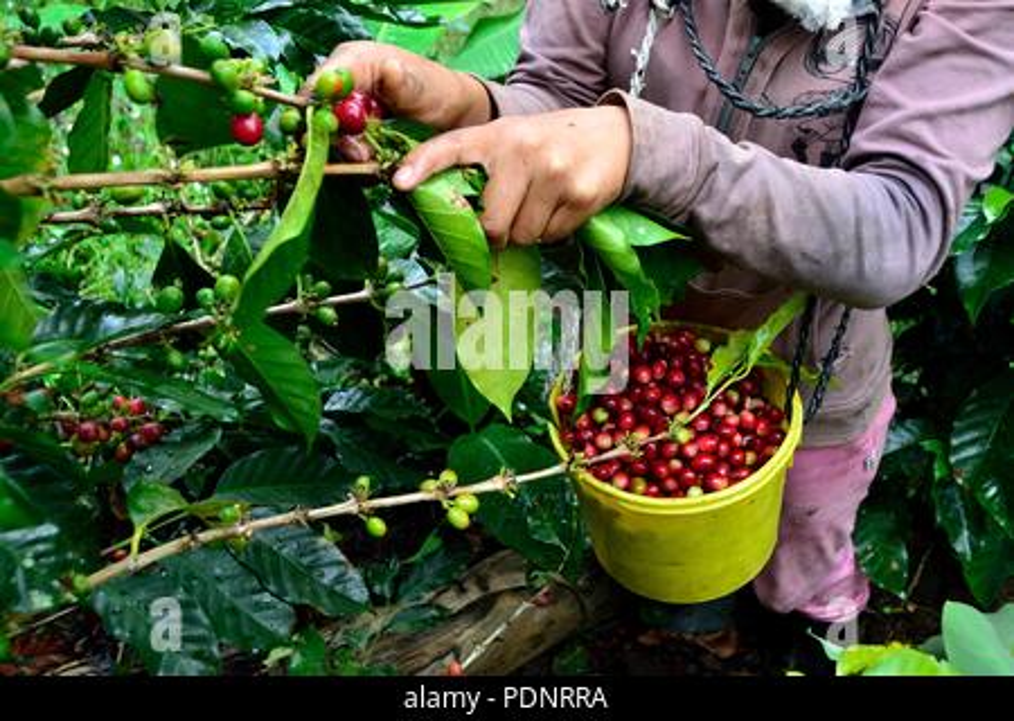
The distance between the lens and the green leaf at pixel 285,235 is 4.0 feet.
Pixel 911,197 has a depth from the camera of 5.0 feet.
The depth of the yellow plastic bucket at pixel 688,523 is 5.6 feet.
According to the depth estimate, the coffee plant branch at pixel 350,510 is 5.1 feet from the camera.
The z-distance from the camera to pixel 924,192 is 5.0 feet.
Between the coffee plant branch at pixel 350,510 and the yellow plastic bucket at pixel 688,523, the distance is 1.2 feet.
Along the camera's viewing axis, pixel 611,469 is 5.7 feet out.
